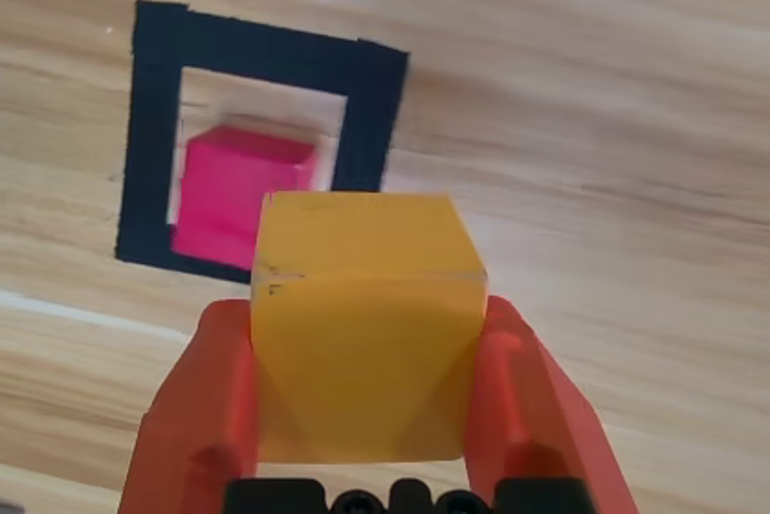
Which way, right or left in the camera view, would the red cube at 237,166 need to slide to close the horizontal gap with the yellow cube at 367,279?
right
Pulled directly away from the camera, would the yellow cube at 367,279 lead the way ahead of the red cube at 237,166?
no
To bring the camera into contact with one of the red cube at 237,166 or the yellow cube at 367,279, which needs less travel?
the yellow cube
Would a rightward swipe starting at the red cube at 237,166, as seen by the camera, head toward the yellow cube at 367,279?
yes
